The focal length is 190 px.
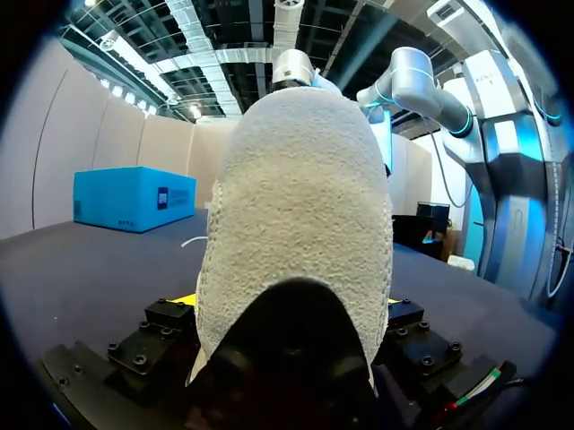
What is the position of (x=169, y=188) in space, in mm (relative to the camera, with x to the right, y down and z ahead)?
(-311, -82, 435)

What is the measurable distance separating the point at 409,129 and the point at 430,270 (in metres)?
4.756

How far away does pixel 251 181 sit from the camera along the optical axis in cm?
5.5

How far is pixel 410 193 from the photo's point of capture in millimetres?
2258

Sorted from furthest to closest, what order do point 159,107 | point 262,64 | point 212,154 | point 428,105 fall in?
point 159,107 → point 262,64 → point 212,154 → point 428,105

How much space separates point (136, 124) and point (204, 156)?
42.77 inches

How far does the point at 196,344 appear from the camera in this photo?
0.209 feet

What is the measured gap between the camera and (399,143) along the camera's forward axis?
210.2 cm

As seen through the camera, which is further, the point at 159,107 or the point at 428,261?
the point at 159,107

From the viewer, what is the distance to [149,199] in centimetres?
34.0

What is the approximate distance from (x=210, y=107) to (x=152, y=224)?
5907mm

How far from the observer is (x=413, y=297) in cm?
16.8

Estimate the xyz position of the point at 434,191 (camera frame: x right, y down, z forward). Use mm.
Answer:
(2476, -466, 2415)

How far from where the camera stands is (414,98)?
313 millimetres

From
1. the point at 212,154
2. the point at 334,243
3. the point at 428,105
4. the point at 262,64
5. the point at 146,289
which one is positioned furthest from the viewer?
the point at 262,64

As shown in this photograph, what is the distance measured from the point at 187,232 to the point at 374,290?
0.418 m

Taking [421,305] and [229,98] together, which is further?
[229,98]

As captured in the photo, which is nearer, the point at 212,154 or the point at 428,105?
the point at 428,105

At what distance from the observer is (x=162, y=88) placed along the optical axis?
3452mm

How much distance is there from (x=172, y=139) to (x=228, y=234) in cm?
276.3

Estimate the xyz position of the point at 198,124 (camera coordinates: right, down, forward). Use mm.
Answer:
(-1256, -1366, 2296)

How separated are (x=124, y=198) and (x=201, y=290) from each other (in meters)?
0.407

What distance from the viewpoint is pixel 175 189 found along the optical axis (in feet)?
1.564
